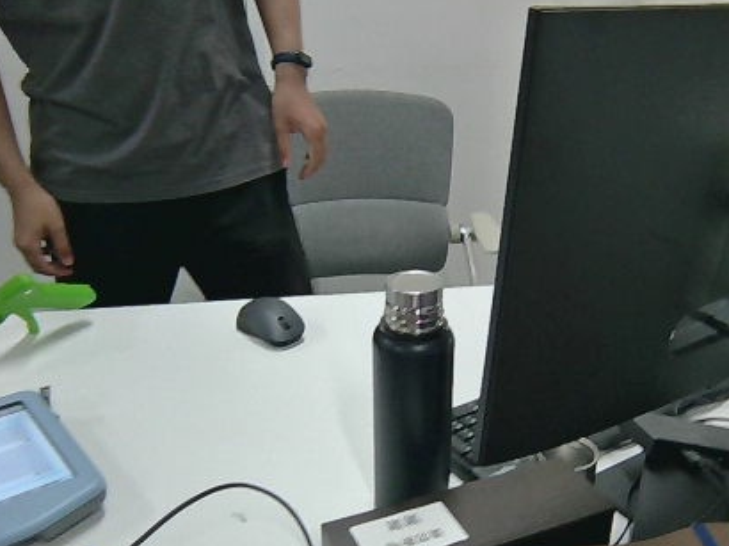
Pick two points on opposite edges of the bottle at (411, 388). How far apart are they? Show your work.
Physical span ≈ 6.5 cm
Edges: (374, 388), (450, 388)
Span in the image = 450 - 374 = 76 px
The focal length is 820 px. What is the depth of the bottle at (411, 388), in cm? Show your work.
Distance = focal length * physical span / span in the image = 820 * 6.5 / 76 = 70.1 cm
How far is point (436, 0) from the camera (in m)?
2.203
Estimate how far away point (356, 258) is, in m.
1.942
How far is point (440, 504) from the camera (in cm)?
67.0
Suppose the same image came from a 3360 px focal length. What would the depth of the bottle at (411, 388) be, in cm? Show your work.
Distance = focal length * physical span / span in the image = 3360 * 6.5 / 76 = 287.4 cm
